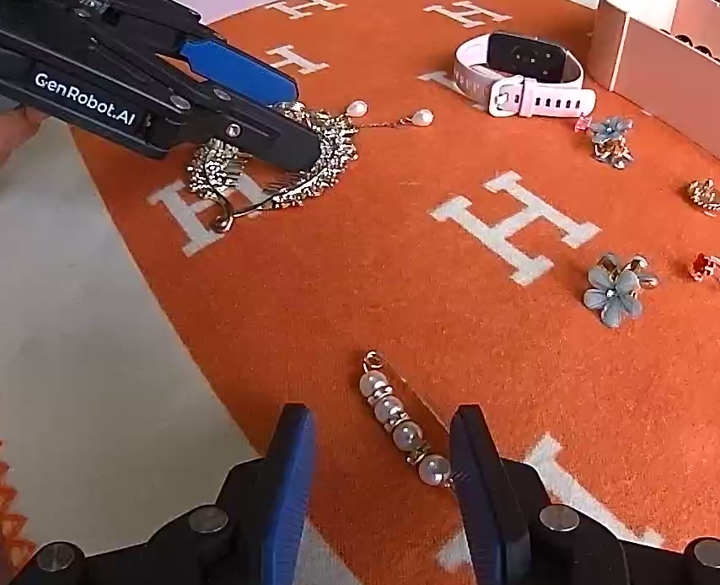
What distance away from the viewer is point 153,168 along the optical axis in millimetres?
219

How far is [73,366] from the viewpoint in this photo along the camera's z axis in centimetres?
15.1

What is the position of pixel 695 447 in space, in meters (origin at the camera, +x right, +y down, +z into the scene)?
(0.097, 0.045, 0.122)

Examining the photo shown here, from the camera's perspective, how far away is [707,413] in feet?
0.418

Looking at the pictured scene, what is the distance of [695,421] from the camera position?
127mm

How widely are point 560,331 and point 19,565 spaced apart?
0.579 ft

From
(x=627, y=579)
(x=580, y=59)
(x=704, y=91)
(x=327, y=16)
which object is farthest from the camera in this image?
(x=327, y=16)

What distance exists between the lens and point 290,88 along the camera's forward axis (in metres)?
0.231

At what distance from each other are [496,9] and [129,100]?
0.985 ft

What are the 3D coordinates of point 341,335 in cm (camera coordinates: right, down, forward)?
(-0.5, 1.3, 15.5)

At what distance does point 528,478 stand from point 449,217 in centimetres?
11.5

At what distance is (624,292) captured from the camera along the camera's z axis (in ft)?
0.473

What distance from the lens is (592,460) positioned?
12.3cm

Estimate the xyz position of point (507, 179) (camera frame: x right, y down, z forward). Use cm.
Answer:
(5.9, -4.6, 19.9)

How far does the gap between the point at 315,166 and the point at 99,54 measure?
3.87 inches

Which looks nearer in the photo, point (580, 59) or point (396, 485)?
point (396, 485)

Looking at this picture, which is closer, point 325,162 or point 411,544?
point 411,544

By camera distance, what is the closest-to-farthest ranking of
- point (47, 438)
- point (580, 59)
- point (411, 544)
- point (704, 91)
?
point (411, 544) → point (47, 438) → point (704, 91) → point (580, 59)

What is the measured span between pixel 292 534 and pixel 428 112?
0.191 meters

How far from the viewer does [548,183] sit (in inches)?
7.75

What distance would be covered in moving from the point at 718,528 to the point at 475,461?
0.083 meters

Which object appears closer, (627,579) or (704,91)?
(627,579)

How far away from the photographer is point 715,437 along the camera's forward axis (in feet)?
0.402
